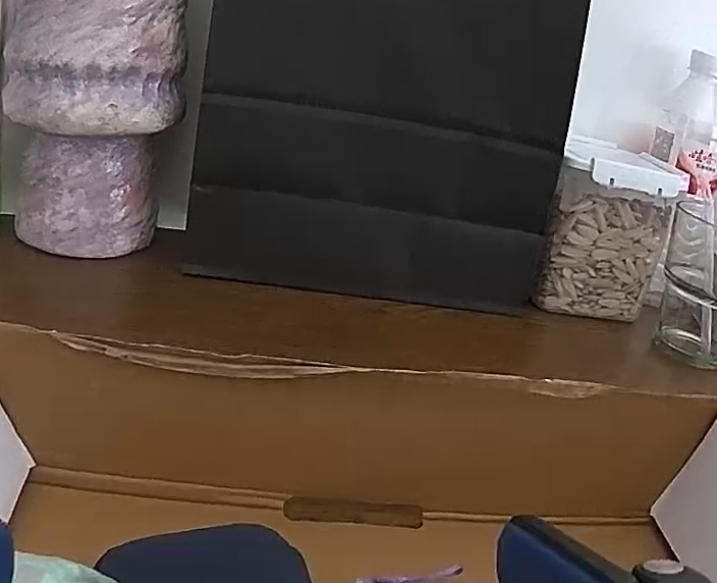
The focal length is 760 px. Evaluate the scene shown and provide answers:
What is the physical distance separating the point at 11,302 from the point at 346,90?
26.0 centimetres

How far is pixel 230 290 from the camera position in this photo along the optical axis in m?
0.521

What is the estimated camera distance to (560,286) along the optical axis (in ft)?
1.883

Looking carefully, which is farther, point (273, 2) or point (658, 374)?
point (658, 374)

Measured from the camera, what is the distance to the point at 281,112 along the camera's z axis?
499 mm

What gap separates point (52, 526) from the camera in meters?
0.264

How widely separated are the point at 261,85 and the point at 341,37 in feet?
0.206

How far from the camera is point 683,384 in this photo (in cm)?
50.7

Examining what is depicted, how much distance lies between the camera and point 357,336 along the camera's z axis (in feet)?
1.603

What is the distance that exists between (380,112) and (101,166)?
19.6cm

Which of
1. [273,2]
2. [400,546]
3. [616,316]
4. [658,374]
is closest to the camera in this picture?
[400,546]

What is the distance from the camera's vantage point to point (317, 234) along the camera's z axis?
53.0 centimetres

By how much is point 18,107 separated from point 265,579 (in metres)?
0.388

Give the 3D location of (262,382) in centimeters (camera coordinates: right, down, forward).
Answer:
(-3.6, 3.4, 28.5)

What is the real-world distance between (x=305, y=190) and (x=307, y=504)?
265mm

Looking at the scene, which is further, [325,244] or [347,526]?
[325,244]

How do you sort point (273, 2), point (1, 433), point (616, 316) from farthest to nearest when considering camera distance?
point (616, 316) → point (273, 2) → point (1, 433)

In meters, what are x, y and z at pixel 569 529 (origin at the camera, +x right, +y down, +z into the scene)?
(0.098, 0.106, 0.326)

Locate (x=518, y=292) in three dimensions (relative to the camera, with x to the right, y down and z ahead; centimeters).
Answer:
(12.0, 0.0, 55.8)

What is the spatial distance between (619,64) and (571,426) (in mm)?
423

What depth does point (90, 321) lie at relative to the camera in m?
0.438

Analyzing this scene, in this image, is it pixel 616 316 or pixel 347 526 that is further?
pixel 616 316

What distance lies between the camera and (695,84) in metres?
0.597
